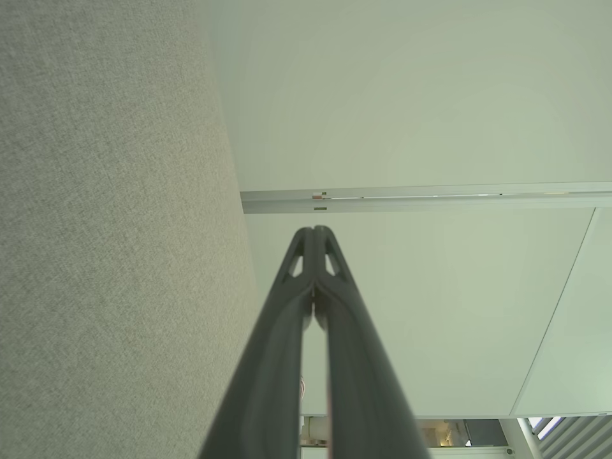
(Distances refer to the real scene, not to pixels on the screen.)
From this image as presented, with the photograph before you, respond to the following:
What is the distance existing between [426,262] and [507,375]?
2.222 feet

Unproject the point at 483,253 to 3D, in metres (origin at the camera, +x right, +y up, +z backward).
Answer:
(0.523, -0.070, -0.918)

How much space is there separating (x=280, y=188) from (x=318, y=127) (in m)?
0.192

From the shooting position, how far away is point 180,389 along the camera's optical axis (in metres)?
0.284

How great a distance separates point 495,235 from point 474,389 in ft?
2.475

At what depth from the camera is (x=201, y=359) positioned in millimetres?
325

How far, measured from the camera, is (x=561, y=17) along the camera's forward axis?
1.878ft

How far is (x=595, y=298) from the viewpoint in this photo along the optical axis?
3.205 ft

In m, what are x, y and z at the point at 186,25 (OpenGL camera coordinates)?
(-0.123, 0.212, -0.306)

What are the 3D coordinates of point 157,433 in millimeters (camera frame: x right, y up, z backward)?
(-123, -170, -254)

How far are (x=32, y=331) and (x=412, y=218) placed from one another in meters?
0.844

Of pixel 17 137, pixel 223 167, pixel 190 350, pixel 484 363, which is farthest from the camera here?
pixel 484 363

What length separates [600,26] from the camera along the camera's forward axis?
1.885 feet

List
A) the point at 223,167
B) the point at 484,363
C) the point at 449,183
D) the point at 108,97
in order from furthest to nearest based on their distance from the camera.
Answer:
1. the point at 484,363
2. the point at 449,183
3. the point at 223,167
4. the point at 108,97

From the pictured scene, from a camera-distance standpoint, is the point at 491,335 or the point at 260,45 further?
the point at 491,335

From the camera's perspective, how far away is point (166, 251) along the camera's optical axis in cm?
26.2

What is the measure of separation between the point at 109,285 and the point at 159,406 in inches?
4.87

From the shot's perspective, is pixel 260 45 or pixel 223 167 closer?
pixel 223 167

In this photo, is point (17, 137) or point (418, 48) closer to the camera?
point (17, 137)

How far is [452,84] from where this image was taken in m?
0.657

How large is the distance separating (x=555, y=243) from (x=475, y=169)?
1.202ft

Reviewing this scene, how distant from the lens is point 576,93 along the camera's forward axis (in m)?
0.647

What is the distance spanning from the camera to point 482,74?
0.642 meters
